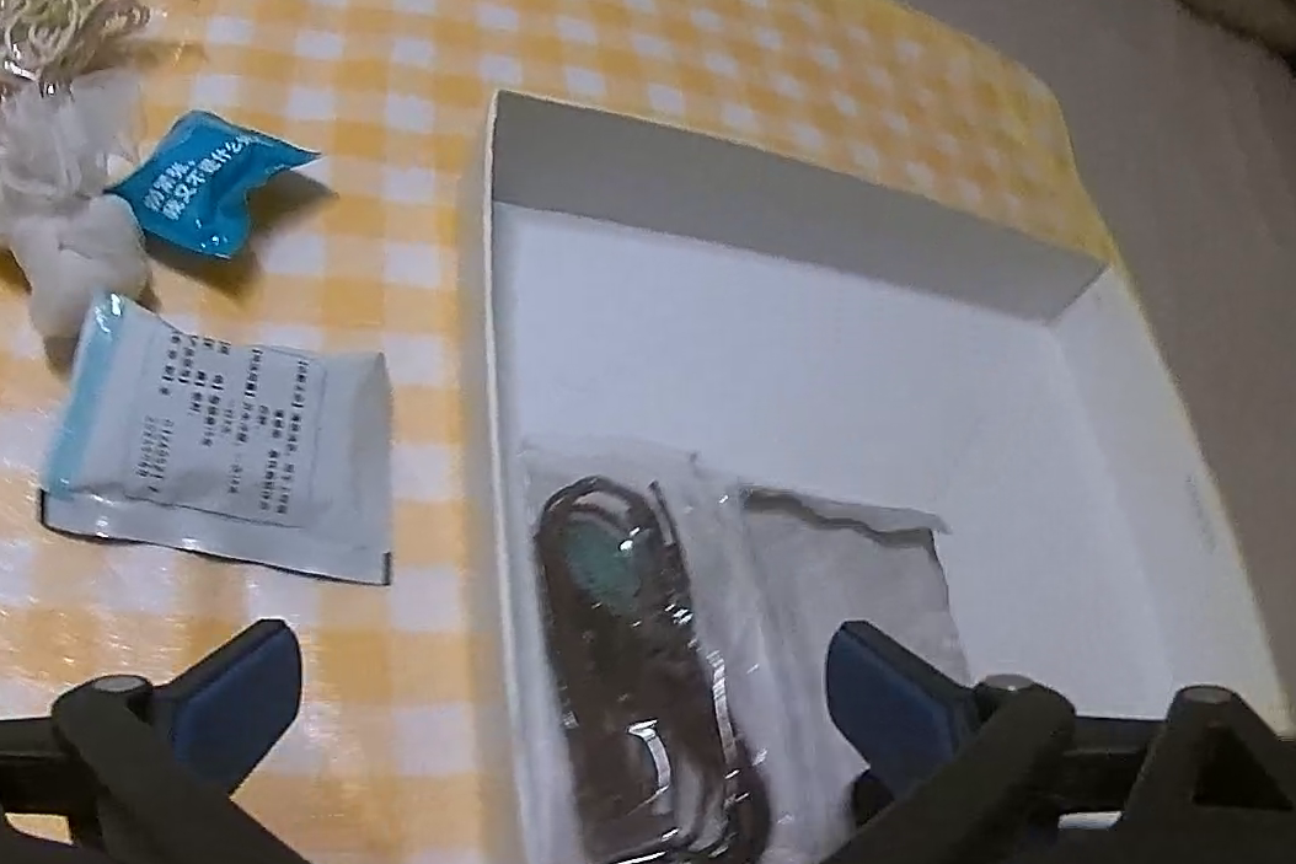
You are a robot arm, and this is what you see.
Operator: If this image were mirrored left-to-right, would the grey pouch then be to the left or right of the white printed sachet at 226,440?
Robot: left
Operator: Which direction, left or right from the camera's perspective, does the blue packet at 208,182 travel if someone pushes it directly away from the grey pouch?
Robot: left
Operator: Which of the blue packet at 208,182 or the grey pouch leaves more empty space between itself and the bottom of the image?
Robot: the blue packet
